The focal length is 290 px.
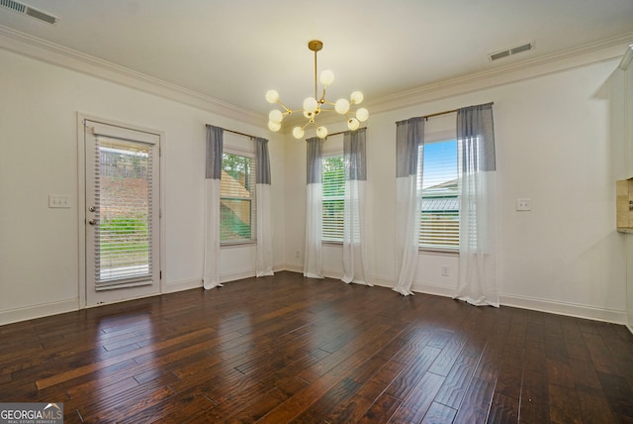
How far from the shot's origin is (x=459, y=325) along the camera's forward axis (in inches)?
115

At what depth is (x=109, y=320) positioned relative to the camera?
3.04m

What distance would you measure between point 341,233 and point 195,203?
2412mm

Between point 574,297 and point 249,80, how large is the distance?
4636 mm

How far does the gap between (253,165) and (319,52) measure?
2.56 meters

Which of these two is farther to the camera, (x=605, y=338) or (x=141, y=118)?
(x=141, y=118)

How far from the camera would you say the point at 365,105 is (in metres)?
4.71

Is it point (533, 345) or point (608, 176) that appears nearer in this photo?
point (533, 345)

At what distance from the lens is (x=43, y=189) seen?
3133mm

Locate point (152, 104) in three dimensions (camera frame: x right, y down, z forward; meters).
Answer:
(-2.23, -1.46, 4.02)

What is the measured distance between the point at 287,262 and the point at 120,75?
3.96 m

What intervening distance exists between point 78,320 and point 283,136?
433 cm

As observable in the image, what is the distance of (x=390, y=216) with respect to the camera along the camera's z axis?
4.51m

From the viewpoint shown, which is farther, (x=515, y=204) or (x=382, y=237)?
(x=382, y=237)

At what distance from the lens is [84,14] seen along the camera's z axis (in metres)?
2.65

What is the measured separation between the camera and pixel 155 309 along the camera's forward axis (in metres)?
3.43

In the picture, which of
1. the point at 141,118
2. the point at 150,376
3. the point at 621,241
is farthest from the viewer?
the point at 141,118

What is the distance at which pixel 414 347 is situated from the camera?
95.7 inches

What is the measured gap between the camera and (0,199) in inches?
114

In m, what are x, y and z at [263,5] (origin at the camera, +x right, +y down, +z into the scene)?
(-0.45, -1.76, 2.52)

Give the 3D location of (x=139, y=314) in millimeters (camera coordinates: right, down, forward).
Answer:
(-1948, 1129, 3248)

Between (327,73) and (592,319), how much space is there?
144 inches

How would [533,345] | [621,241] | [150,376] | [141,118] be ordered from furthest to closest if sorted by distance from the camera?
[141,118] > [621,241] > [533,345] > [150,376]
